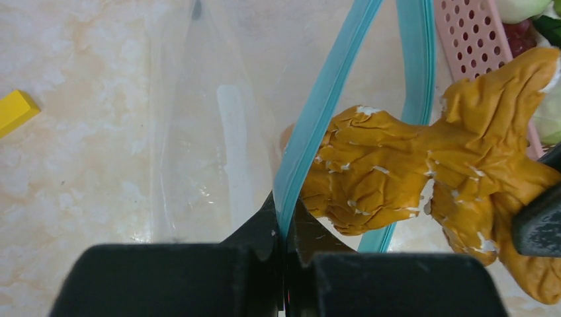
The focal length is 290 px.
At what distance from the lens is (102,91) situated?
0.301 metres

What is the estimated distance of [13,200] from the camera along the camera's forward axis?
28.7 cm

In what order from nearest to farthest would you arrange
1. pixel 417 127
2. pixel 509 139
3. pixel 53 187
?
pixel 509 139
pixel 417 127
pixel 53 187

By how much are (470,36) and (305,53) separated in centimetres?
16.6

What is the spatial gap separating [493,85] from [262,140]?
241 mm

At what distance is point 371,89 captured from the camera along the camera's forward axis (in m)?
0.324

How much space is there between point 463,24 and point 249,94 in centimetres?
23.1

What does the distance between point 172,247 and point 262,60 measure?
30.6cm

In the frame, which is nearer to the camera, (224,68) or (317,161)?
(317,161)

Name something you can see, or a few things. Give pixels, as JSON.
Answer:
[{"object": "light blue zipper", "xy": [318, 112]}, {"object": "clear zip-top bag", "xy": [204, 132]}]

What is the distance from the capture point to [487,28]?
26.0 centimetres

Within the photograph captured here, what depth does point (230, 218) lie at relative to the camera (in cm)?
30.3

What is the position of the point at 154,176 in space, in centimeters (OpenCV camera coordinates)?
(-13.7, 1.9, 30.0)

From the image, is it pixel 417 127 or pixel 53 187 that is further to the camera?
pixel 53 187

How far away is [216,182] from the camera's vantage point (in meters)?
0.304

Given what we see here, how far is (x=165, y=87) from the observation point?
12.04 inches

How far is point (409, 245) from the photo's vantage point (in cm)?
31.6

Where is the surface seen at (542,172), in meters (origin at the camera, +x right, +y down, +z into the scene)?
(0.084, 0.004, 0.092)
